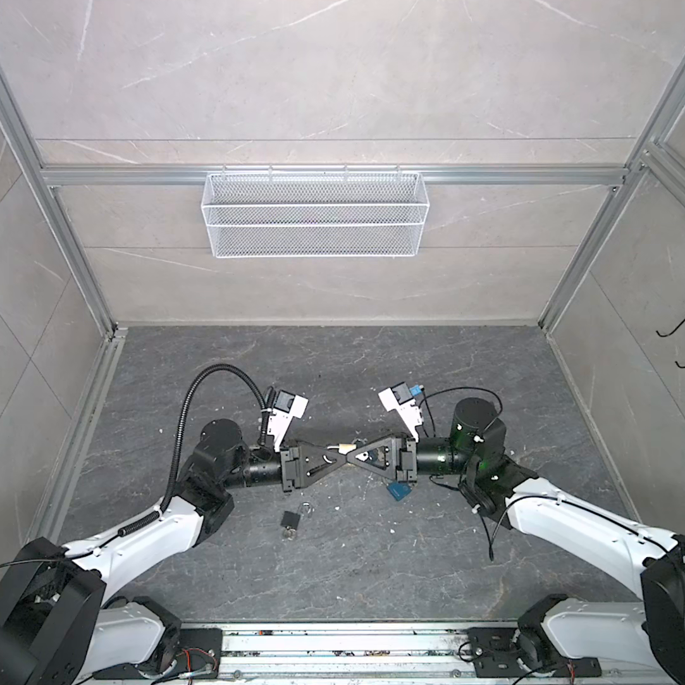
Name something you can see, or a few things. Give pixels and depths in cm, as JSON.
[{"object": "teal blue padlock", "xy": [398, 491], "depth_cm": 91.9}, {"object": "aluminium mounting rail", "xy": [329, 653], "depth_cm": 76.4}, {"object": "black padlock", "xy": [290, 520], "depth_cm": 89.1}, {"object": "white wire mesh basket", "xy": [238, 223], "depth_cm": 95.6}]
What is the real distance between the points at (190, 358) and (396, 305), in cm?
55.8
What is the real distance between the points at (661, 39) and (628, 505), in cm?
86.9
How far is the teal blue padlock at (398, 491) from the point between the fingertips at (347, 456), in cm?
25.6
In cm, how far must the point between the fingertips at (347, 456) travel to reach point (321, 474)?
5.1
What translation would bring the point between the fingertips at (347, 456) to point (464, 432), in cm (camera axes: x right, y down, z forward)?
15.3, -5.0, -8.7
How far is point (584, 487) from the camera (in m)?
0.940
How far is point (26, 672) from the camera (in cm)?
40.9
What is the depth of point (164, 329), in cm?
122.4
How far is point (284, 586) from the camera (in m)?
0.821
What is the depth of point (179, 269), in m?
1.131
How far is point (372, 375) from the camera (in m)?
1.130
